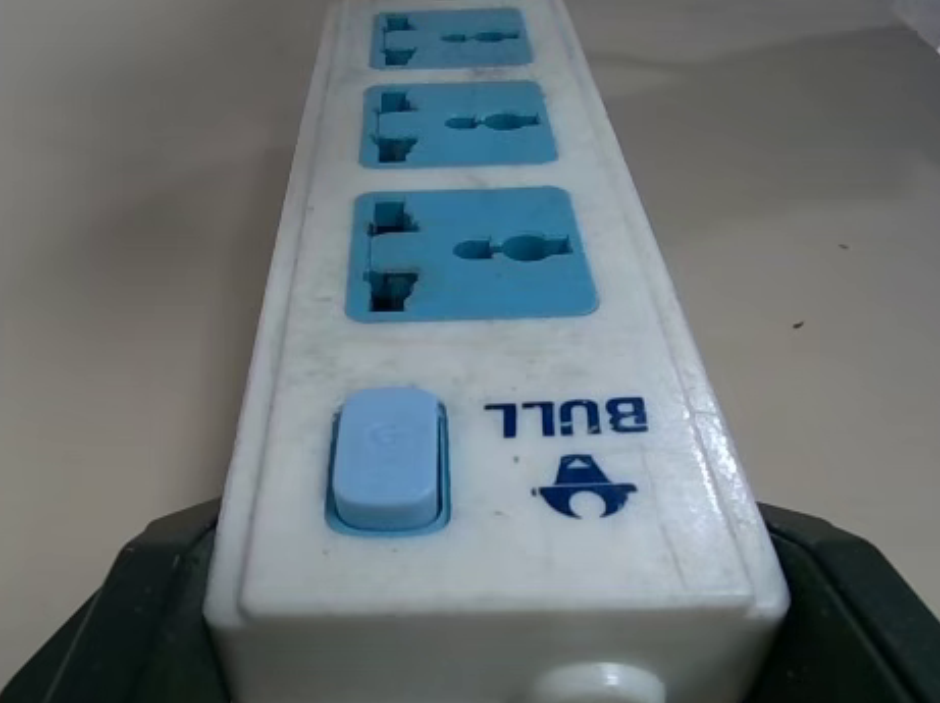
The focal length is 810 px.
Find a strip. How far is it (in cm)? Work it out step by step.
Location: (488, 355)
Edges: (232, 463), (684, 319)
Size in pixels = sqrt((684 - 232)^2 + (463 - 319)^2) = 474 px
Real size ≈ 5.9 cm
Distance from the camera = focal length * real size / size in pixels = 810 * 5.9 / 474 = 10.1 cm
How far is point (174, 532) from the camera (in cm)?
8.5
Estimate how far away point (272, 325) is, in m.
0.106
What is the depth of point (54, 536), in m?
0.121
